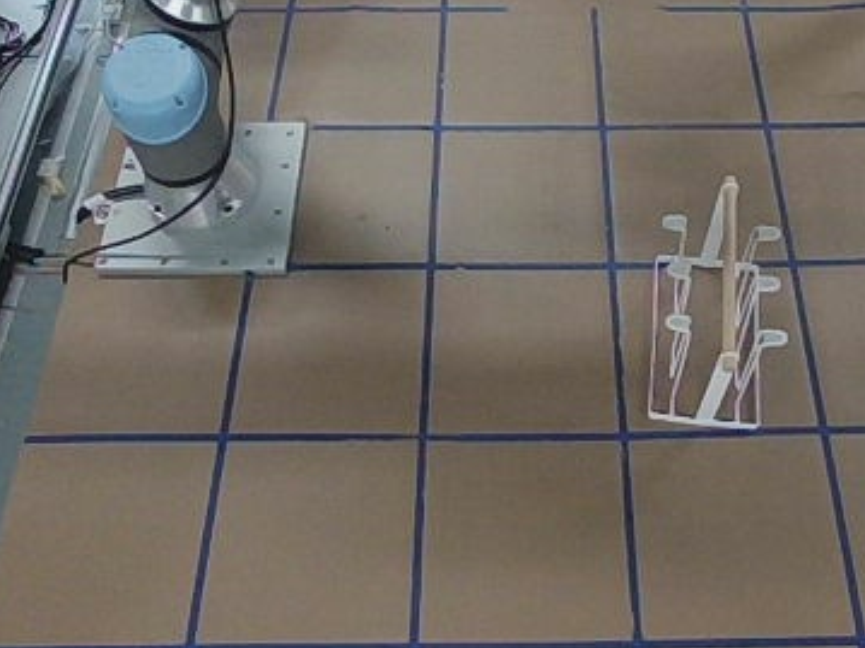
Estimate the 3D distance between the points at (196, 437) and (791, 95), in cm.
95.7
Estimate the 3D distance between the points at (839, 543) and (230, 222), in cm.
85.9
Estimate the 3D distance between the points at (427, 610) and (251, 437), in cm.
29.8
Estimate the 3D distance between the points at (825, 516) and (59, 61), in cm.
216.1
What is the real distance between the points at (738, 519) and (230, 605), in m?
0.57
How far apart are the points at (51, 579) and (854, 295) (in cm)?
101.6
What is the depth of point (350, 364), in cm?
111.3
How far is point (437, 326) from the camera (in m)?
1.14
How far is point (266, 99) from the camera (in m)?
1.33
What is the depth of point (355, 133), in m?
1.29
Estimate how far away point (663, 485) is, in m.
1.03
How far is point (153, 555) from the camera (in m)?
0.99
